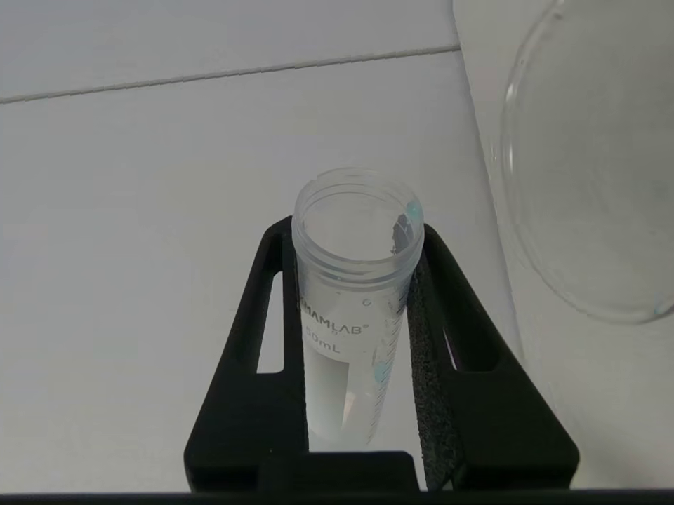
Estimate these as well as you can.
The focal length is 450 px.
> Is the spot at (566, 337) farther from the camera than the spot at (654, 344), or is it the other way around?
Options: the spot at (566, 337) | the spot at (654, 344)
the spot at (566, 337)
> In this photo, does the spot at (464, 193) lie less than 0.5 m from the point the shot was taken from?
Options: Yes | No
Yes
> Please report the distance between the lens and the spot at (187, 331).
Options: 0.565 m | 0.360 m
0.360 m
